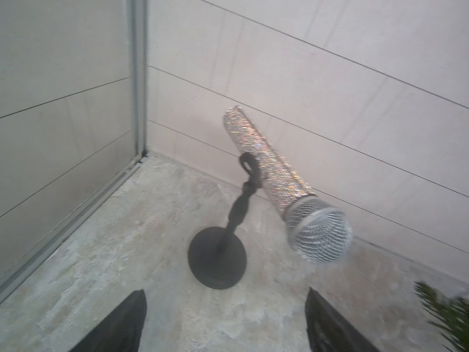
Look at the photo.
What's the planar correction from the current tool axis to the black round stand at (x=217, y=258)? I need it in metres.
0.016 metres to the left / 0.184 metres down

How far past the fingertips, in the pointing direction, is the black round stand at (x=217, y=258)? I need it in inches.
7.8 inches

